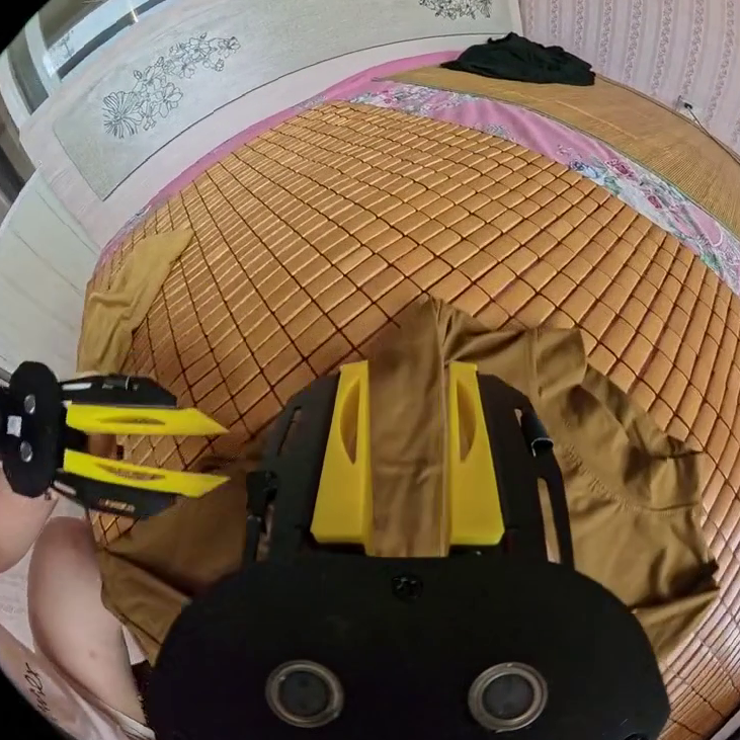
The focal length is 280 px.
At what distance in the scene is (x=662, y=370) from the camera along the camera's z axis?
0.183 meters

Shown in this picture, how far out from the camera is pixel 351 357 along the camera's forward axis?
0.271 metres

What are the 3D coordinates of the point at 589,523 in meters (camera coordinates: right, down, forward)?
(0.173, 0.128, 0.165)

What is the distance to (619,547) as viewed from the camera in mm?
148

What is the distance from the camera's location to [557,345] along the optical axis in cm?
21.8

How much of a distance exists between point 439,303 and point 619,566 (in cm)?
29.3

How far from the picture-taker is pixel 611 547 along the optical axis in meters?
0.150

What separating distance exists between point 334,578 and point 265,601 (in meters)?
0.015

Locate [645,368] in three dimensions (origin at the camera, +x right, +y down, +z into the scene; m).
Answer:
(0.264, 0.001, 0.190)

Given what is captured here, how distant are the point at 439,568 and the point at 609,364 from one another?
0.266m

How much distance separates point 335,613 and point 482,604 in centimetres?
2.7

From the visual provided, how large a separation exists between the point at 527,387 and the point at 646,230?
12.56 inches

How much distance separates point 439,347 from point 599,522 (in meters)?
0.207

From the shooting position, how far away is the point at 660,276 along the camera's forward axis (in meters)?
0.212

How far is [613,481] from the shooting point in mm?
170

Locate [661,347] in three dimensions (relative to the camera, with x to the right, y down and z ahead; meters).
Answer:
(0.296, -0.021, 0.190)

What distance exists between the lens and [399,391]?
238mm

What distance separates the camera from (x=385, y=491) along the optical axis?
0.213m
